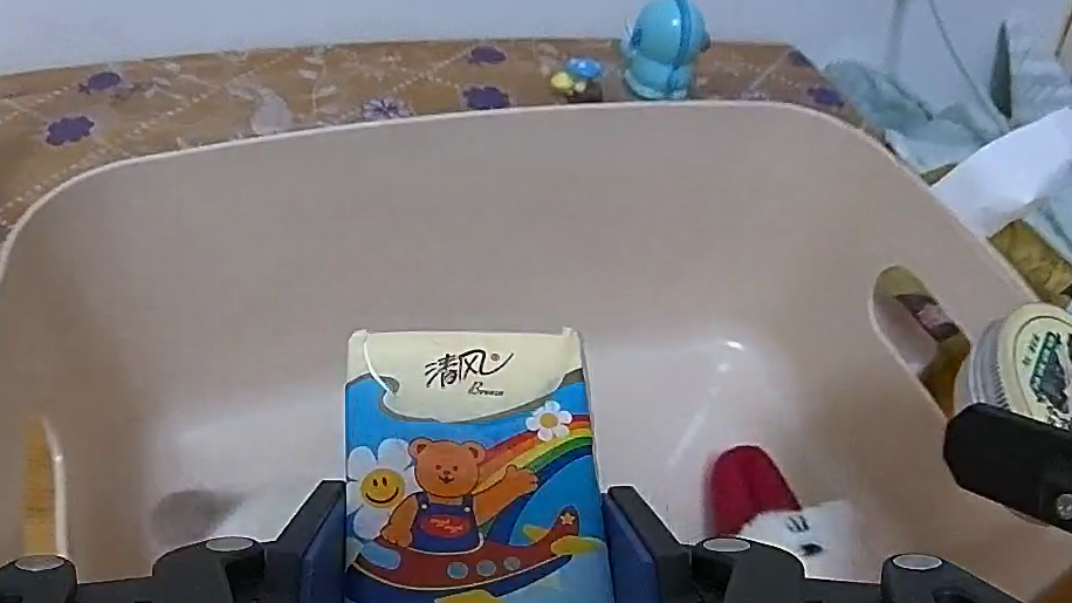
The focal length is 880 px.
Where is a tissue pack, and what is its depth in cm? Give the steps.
Position in the image: (473, 488)
Edge pixels: (348, 503), (600, 501)
Apparent size = sqrt((600 - 348)**2 + (503 - 501)**2) = 252 px
Actual size ~ 4.1 cm
Distance from the camera = focal length * actual size / apparent size = 880 * 4.1 / 252 = 14.3 cm
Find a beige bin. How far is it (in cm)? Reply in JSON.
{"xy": [174, 308], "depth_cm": 28.4}
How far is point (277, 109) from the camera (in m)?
0.491
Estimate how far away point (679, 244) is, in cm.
33.9
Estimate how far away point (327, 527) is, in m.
0.123
